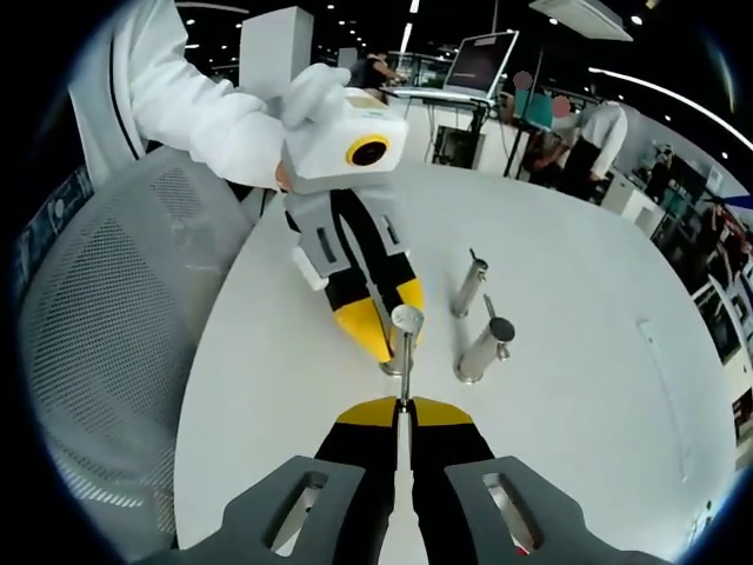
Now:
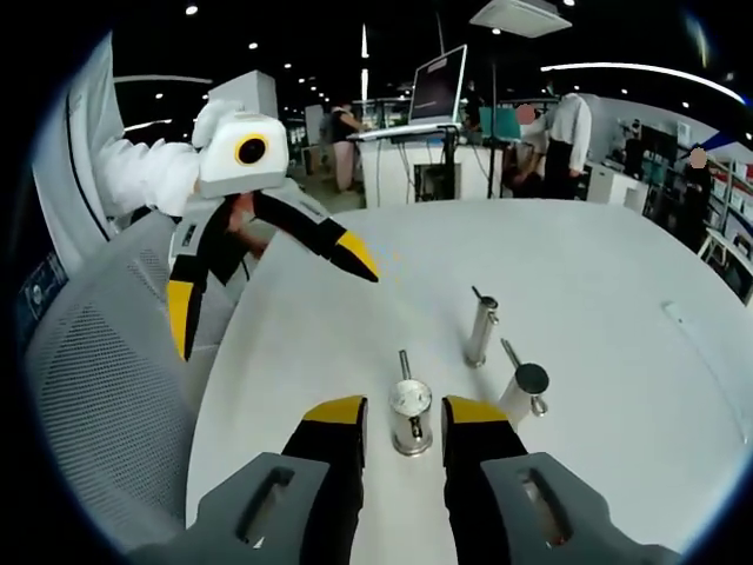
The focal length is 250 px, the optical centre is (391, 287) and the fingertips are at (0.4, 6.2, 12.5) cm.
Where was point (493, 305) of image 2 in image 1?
[484, 267]
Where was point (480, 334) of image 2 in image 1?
[468, 290]
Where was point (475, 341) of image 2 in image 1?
[463, 295]
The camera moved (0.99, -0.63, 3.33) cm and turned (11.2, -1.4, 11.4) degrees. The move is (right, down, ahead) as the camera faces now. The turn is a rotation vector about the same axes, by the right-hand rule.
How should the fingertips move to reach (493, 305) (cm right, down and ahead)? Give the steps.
Same point in image 1: (484, 267)
Lens distortion: small
Corrected for the turn = (484, 267) rotated by (-11.2, 1.4, -11.4) degrees = (490, 297)
Shift in y = 297 − 305 = -8 px, too small to triangulate
Depth ≈ 15.1 cm
Right of the camera ≈ 6.5 cm
Down from the camera ≈ 1.1 cm
From the fingertips = (right, down, depth) − fingertips = (6.5, 1.1, 15.1) − (0.4, 6.2, 12.5) = (6.1, -5.1, 2.6) cm
Would the fingertips close on that exact spot? no
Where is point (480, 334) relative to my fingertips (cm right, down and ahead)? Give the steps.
Same point in image 1: (468, 290)
Lens distortion: too large to triangulate
Depth ≈ 16.6 cm
Right of the camera ≈ 6.2 cm
Down from the camera ≈ 3.3 cm
From the fingertips = (right, down, depth) − fingertips = (6.2, 3.3, 16.6) − (0.4, 6.2, 12.5) = (5.8, -2.9, 4.1) cm
Would the fingertips close on that exact spot? no
